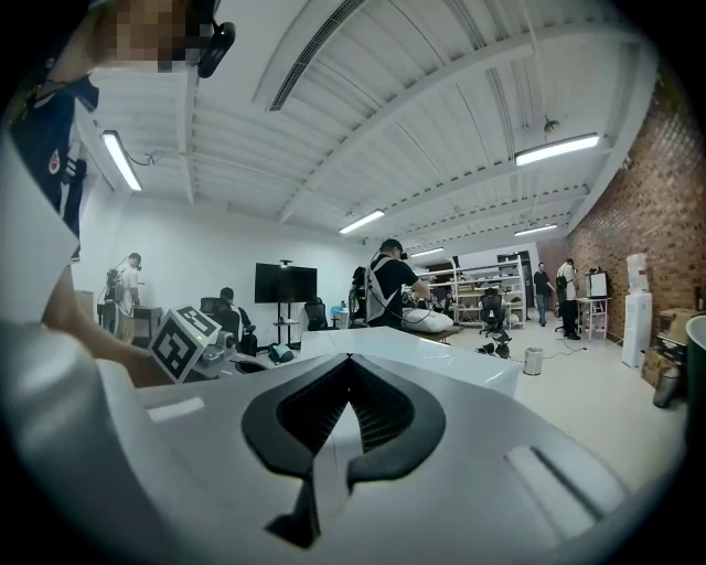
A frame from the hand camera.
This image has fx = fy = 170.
distance from camera to the point at (216, 194)? Reply in plain English.
Answer:
Close to 245 cm.
distance from camera to the point at (269, 285)? Reply in plain English.
Answer:
Close to 292 cm.
distance from camera to the point at (475, 150)? Reply in plain English.
Answer:
Close to 167 cm.
distance from camera to the point at (419, 206)? Reply in plain English.
Answer:
Close to 331 cm.
distance from camera to the point at (364, 262)? Reply in plain English.
Answer:
Close to 504 cm.
distance from camera to the point at (394, 159)? Reply in plain English.
Answer:
Close to 207 cm.
